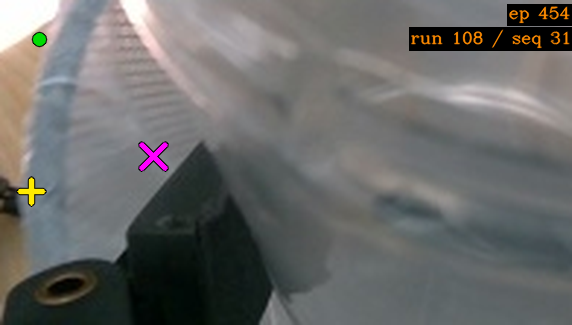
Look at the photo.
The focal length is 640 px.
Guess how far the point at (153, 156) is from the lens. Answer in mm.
171

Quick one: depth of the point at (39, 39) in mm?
550

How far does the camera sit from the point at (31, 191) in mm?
146

